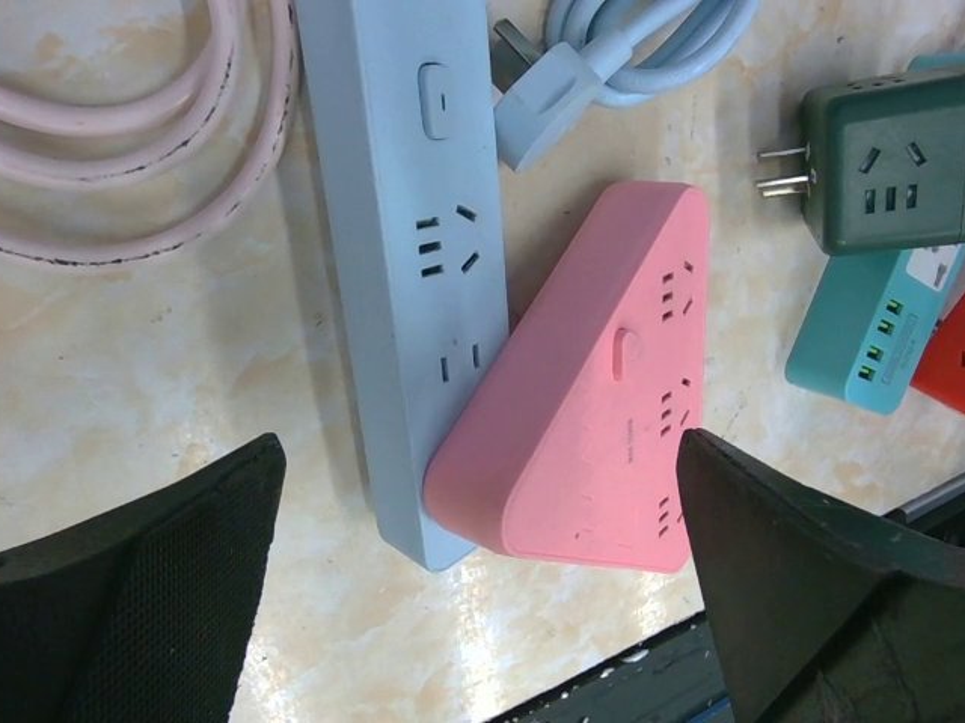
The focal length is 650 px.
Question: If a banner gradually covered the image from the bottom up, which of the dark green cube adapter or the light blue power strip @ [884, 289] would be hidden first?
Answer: the light blue power strip

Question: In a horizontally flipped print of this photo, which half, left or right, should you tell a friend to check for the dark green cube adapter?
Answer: left

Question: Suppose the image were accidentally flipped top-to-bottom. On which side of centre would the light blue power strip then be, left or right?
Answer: right

